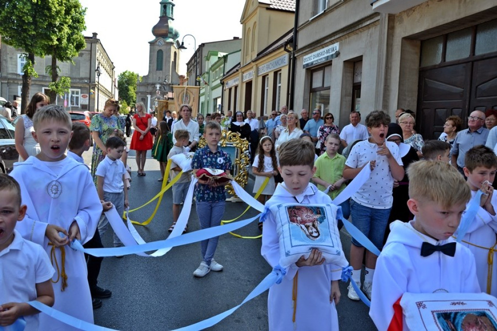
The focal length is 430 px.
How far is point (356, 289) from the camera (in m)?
2.60
